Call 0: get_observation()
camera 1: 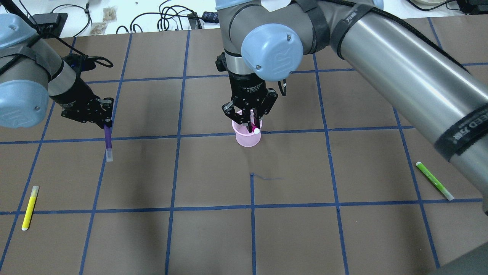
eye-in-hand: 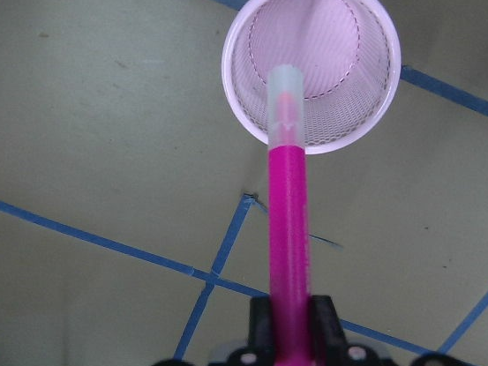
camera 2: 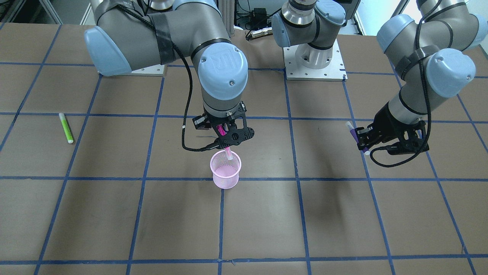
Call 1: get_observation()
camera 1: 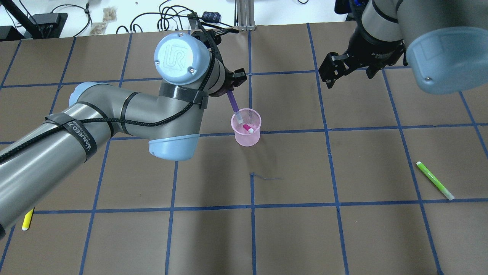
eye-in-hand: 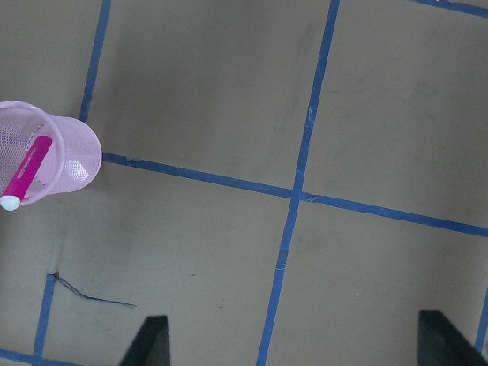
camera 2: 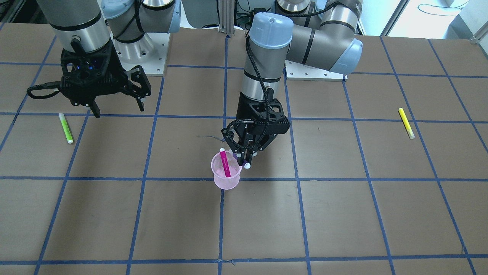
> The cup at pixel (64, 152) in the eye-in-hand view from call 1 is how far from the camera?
35.7 cm
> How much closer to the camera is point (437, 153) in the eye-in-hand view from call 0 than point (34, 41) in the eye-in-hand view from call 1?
13.1 cm
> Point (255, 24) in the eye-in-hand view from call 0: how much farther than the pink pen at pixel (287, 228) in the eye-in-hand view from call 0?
11.0 cm
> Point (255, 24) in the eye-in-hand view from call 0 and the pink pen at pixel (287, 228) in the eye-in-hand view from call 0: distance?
16.2 cm
